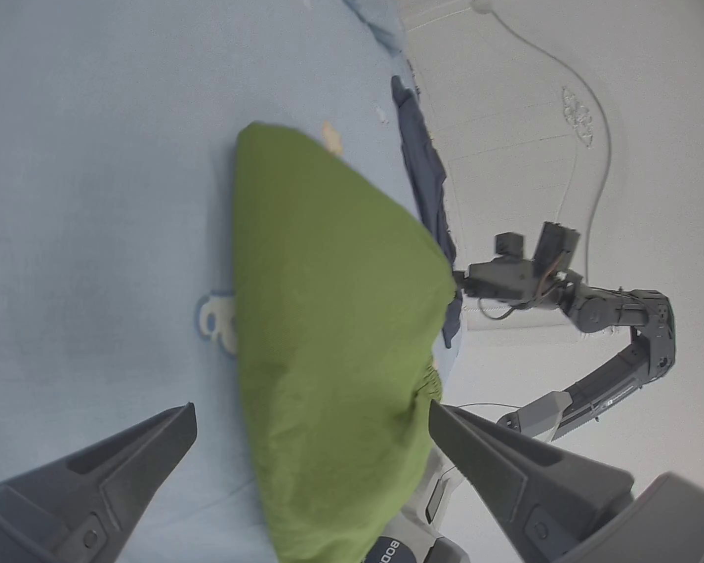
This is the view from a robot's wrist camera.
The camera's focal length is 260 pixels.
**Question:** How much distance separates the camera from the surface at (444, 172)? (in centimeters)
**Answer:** 84 cm

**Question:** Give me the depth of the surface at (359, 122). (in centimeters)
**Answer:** 31 cm

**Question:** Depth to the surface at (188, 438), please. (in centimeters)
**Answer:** 7 cm

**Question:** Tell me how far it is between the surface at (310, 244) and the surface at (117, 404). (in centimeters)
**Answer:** 11 cm

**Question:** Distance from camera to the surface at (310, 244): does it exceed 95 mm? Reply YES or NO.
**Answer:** YES

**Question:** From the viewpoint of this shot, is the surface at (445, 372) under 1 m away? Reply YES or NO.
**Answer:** YES

